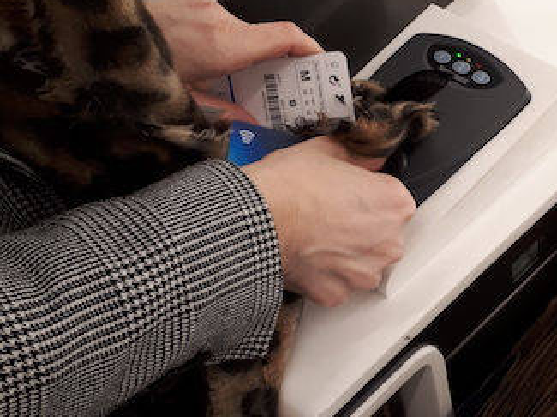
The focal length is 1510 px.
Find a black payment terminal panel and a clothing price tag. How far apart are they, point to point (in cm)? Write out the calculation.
Black payment terminal panel: pixel (455, 102), depth ≈ 91.9 cm
Clothing price tag: pixel (295, 90), depth ≈ 87.9 cm
Offset in the image plane ≈ 9.4 cm
Depth offset = 91.9 - 87.9 = 4.0 cm
Distance = √(offset in the image plane² + depth offset²) = √(9.4² + 4.0²) = 10.2 cm
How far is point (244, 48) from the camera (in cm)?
86.5
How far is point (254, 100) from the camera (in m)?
0.893
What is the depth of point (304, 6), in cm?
93.6
